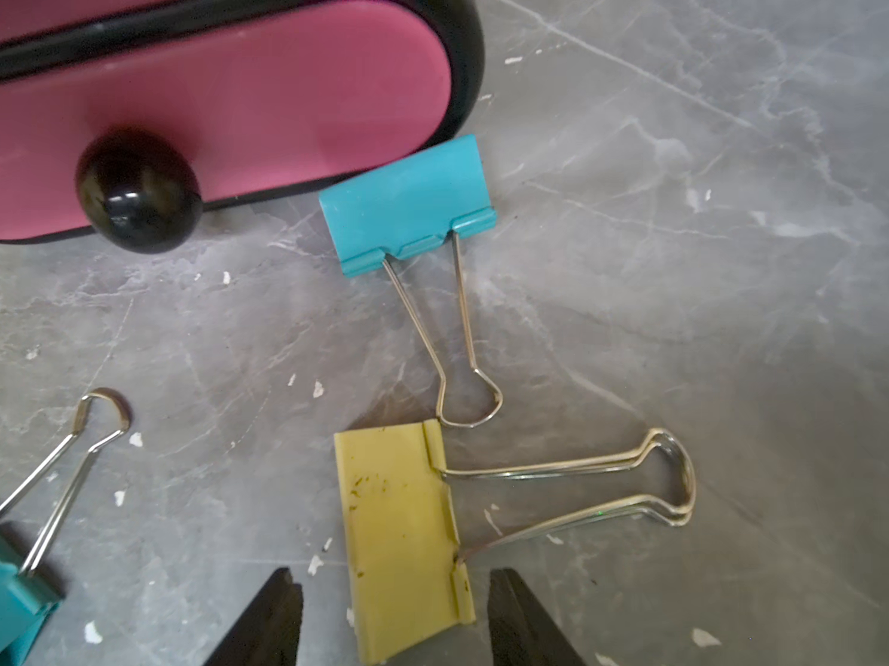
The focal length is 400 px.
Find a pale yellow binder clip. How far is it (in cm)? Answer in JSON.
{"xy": [405, 554], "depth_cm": 10.4}
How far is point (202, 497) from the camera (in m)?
0.13
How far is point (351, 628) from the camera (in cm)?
11.6
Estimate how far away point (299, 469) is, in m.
0.13
